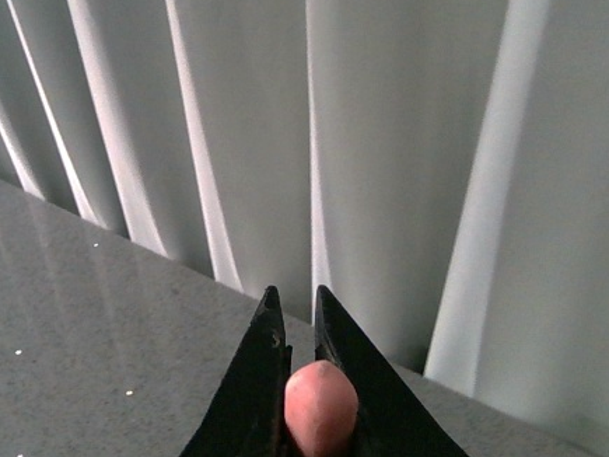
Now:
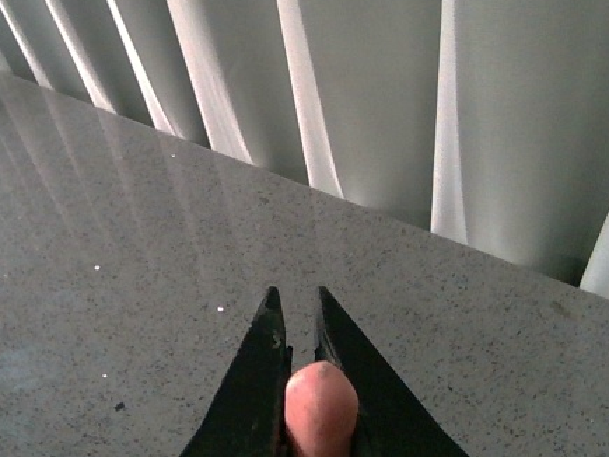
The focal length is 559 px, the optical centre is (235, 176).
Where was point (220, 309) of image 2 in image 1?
[129, 392]
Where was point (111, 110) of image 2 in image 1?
[40, 196]
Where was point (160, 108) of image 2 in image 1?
[85, 199]
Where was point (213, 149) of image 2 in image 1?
[132, 240]
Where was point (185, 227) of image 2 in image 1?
[102, 315]
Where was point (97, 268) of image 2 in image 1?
[18, 352]
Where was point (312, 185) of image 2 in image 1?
[217, 279]
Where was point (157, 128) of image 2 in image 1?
[82, 217]
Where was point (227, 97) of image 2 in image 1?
[145, 199]
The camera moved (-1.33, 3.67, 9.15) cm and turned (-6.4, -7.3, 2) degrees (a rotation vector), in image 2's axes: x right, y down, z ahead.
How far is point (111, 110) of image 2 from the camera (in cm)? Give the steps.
Same point in image 1: (40, 196)
Lens distortion: small
With the camera's turn undone = (40, 196) rotated by (6.4, 7.3, -2) degrees = (116, 139)
Disparity in y = 139 − 110 = 29 px
Pixels from centre = 139 − 176 = -37 px
Depth = (focal length × move down − pixels from centre × move ahead) ÷ disparity = (559 × 3.67 − (-37) × 9.15) ÷ 29 = (2051.53 − (-338.55)) ÷ 29 = 2390.08 ÷ 29 = 82.4 cm
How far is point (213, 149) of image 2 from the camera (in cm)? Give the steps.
Same point in image 1: (132, 240)
Lens distortion: small
With the camera's turn undone = (132, 240) rotated by (6.4, 7.3, -2) degrees = (206, 179)
Disparity in y = 179 − 149 = 30 px
Pixels from centre = 179 − 176 = 3 px
Depth = (focal length × move down − pixels from centre × move ahead) ÷ disparity = (559 × 3.67 − 3 × 9.15) ÷ 30 = (2051.53 − 27.45) ÷ 30 = 2024.08 ÷ 30 = 67.5 cm
